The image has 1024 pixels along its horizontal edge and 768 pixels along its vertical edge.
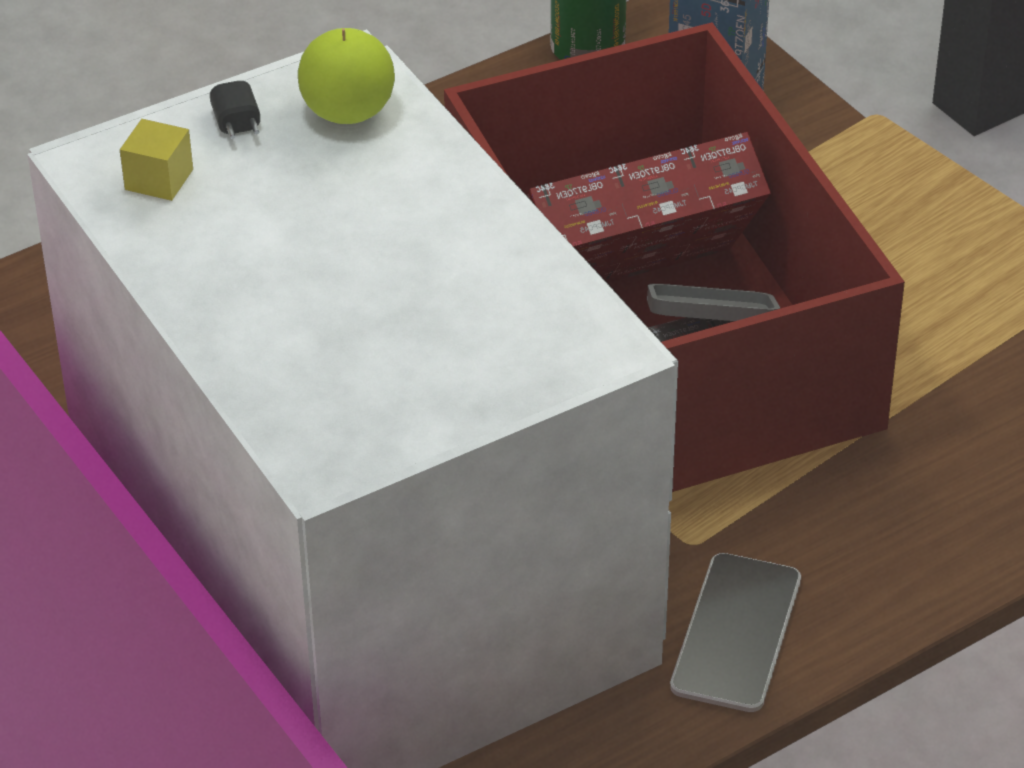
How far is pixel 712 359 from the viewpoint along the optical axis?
2.344 metres

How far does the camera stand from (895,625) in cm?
232.7

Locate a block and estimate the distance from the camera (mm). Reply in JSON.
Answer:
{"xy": [156, 159], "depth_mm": 2183}

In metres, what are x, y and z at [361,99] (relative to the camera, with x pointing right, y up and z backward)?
(-0.116, 0.219, -2.232)

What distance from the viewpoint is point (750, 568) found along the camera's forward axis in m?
2.361

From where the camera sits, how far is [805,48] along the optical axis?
4.397 metres

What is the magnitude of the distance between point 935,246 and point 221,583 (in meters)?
0.809

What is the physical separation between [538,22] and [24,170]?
32.49 inches

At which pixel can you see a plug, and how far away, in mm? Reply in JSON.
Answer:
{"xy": [235, 107], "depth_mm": 2249}

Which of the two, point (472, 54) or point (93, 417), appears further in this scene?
point (472, 54)

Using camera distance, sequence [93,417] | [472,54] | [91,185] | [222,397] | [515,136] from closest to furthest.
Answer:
[222,397]
[91,185]
[93,417]
[515,136]
[472,54]

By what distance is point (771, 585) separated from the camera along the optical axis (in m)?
2.348

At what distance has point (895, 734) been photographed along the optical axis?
343.4 cm

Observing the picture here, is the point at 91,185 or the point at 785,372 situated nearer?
the point at 91,185

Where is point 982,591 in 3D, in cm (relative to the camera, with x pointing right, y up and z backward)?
(38.2, -16.9, -235.2)

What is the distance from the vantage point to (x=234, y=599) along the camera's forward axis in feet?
7.179

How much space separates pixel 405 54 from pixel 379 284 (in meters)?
2.296

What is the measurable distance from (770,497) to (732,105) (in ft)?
1.279

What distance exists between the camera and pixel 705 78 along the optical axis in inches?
104.51
